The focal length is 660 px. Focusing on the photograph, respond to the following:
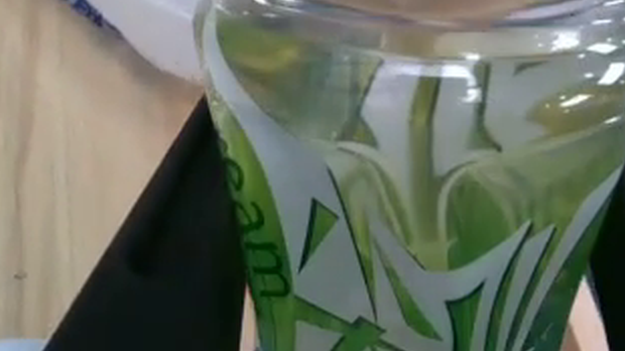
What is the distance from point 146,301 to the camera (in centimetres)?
7.7

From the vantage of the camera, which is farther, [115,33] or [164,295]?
[115,33]

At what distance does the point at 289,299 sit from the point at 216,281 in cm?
1.2

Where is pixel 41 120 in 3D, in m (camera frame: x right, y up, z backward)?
(-0.113, 0.024, -0.284)

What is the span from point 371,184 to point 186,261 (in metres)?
0.025

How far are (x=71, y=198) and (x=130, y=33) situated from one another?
3.75 inches

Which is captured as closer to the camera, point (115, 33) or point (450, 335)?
point (450, 335)

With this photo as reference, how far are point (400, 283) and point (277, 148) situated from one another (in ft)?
0.076

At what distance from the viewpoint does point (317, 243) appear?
83 millimetres

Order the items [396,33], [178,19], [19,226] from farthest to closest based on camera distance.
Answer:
1. [178,19]
2. [19,226]
3. [396,33]

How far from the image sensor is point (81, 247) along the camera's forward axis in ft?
0.920

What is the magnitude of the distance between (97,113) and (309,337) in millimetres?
253

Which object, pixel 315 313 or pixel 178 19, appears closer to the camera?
pixel 315 313

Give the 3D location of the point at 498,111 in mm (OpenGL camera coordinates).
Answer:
(22, 7, -74)

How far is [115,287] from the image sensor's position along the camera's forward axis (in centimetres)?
7.9

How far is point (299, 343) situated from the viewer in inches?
3.68

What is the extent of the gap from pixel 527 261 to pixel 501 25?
3.0cm

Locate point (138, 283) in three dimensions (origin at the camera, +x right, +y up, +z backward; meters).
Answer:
(-0.020, -0.012, -0.079)

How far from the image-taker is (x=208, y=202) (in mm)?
91

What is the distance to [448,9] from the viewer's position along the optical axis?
0.244 ft

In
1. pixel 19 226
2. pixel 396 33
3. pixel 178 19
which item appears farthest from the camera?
pixel 178 19

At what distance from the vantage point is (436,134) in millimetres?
74

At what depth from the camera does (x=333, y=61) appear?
0.245 ft
